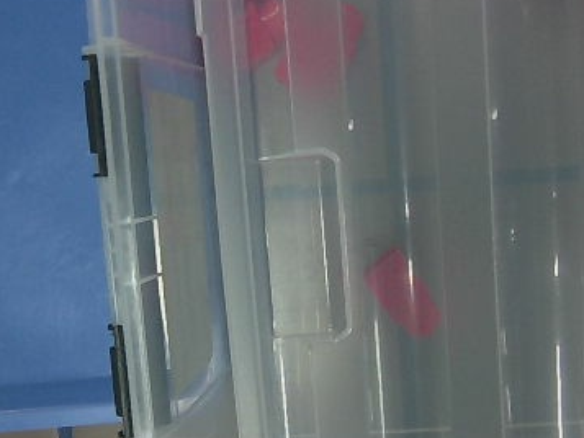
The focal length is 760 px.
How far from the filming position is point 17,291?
0.495m

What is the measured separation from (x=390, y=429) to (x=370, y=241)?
0.124m

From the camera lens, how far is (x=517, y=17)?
18.03 inches

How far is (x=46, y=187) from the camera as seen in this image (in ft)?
1.602

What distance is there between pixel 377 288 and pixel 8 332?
0.241 m

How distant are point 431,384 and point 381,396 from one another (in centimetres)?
3.2

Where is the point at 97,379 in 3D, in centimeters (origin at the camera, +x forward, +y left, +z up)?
(49.4, 12.7, -10.5)

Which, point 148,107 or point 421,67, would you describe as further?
point 421,67

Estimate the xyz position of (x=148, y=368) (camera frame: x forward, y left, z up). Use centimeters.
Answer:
(32.6, 6.2, -6.5)

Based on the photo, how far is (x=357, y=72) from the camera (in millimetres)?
467

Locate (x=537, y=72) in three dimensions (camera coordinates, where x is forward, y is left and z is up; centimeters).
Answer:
(46.1, -14.9, 8.9)

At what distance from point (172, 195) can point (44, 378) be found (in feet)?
0.663

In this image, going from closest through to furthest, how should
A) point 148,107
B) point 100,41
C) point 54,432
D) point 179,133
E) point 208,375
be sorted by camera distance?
point 100,41, point 148,107, point 179,133, point 208,375, point 54,432

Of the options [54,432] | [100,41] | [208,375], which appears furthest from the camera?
[54,432]

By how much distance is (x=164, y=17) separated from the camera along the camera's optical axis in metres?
0.375

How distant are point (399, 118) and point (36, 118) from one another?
0.228 metres

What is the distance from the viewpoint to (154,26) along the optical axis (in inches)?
14.11

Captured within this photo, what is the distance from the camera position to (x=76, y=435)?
0.502m

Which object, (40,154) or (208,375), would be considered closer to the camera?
(208,375)

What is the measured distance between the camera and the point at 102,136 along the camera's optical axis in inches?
12.78

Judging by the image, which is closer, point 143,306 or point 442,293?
point 143,306

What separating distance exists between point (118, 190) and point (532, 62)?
27.2 cm

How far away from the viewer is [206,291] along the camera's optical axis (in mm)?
421
